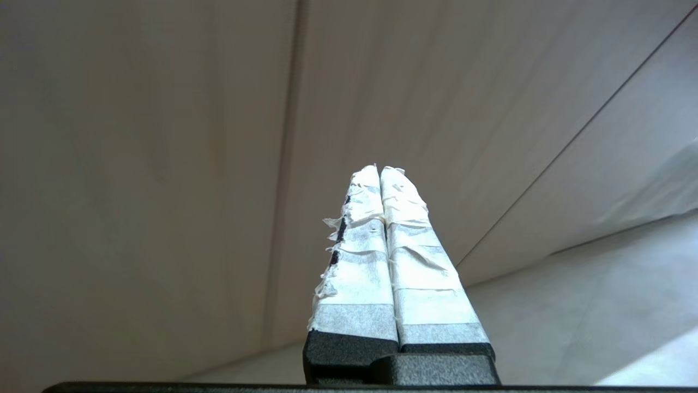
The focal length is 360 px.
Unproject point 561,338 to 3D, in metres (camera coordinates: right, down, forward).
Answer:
(0.609, 0.393, 1.006)

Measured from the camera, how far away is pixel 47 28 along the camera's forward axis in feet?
0.574

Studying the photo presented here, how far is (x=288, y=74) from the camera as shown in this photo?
0.245 metres

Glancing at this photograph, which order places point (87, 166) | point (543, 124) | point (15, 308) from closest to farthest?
point (87, 166) → point (15, 308) → point (543, 124)

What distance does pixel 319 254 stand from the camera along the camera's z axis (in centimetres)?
48.8

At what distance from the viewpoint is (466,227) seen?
2.006ft

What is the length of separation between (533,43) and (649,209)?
3.630ft

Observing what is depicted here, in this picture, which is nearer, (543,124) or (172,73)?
(172,73)

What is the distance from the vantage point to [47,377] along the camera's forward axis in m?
0.483

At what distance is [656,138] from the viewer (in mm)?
607

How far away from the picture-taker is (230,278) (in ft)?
1.458

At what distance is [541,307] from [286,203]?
1.001 meters

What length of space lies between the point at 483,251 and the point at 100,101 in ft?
2.419

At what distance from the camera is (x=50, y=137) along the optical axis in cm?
21.7

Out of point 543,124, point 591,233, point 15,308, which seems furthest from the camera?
point 591,233

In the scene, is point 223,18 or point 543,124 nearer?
point 223,18

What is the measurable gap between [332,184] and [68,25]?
237 mm

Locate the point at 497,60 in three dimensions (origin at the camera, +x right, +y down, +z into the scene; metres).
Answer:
(0.130, -0.124, 0.310)

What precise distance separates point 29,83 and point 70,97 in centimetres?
1.8

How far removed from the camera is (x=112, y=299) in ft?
1.265

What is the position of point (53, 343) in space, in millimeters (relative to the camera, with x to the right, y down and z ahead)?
(-350, 169, 414)

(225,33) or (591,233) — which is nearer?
(225,33)

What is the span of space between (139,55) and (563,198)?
28.45 inches
